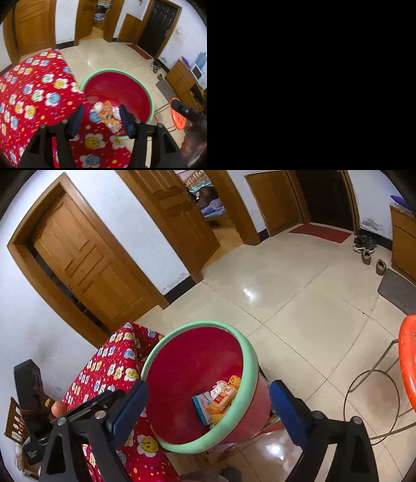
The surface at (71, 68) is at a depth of 0.997 m.
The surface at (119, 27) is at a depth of 1.529 m.
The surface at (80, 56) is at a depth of 1.193 m.
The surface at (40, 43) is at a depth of 1.009 m.
